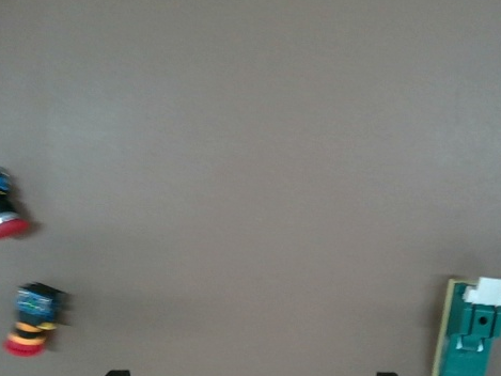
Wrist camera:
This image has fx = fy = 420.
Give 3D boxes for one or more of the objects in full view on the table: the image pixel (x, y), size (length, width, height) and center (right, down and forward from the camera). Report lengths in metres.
small toy figure: [37, 306]; [0.080, 0.042, 0.029]; [-0.236, 0.145, 0.460] m

